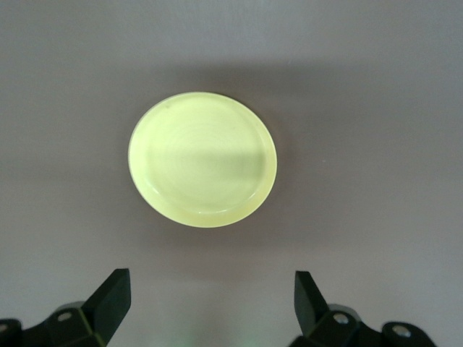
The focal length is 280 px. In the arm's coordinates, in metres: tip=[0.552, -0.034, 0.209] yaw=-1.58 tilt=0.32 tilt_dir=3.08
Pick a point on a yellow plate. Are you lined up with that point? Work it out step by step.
Yellow plate: pixel (203, 155)
Going straight down, the gripper lands at: (225, 150)
Offset right in the picture: about -0.028 m
Offset up in the picture: about -0.006 m
Picture right, in the arm's axes = (cos(yaw), sin(yaw)) = (cos(-1.58), sin(-1.58)) = (-0.009, -1.000)
Picture up, in the arm's axes = (-sin(yaw), cos(yaw)) = (1.000, -0.009)
Move = offset right * picture right + offset up * picture up = -0.028 * (-0.009, -1.000) + (-0.006) * (1.000, -0.009) = (-0.006, 0.028) m
Target = tip + move = (0.552, -0.034) + (-0.006, 0.028) = (0.546, -0.006) m
Distance to move = sqrt((-0.006)^2 + 0.028^2) = 0.029 m
Lined up (within 0.02 m)? 0.029 >= 0.02, so no
